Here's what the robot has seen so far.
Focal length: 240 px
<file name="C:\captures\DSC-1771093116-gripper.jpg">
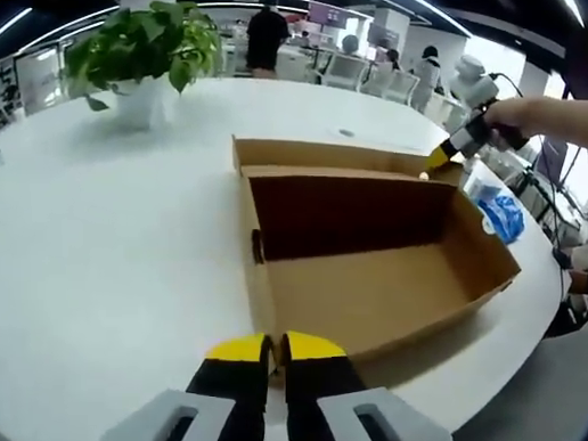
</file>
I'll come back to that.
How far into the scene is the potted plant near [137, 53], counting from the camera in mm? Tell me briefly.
The camera is 280 millimeters from the potted plant near [137, 53].
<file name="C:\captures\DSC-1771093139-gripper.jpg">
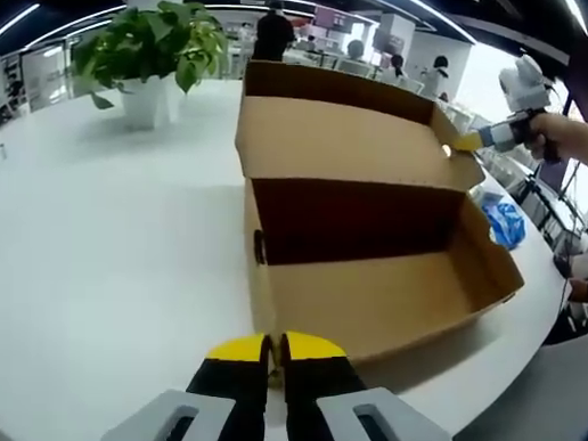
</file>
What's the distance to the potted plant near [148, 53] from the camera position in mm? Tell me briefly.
Depth: 295 millimeters.
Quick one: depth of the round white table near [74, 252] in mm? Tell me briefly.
198 millimeters, roughly.
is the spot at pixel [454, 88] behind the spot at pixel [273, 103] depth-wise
yes
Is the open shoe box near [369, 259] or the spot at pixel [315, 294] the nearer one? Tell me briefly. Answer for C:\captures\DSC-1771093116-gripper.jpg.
The spot at pixel [315, 294], by the look of it.
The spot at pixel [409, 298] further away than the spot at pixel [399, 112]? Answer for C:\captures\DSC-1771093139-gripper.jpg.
no
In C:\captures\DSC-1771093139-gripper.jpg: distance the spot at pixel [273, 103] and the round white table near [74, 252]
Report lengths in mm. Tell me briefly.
Roughly 312 millimeters in a straight line.
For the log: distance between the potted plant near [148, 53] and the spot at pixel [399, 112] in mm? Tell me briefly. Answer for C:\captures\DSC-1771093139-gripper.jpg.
Around 441 millimeters, point to point.
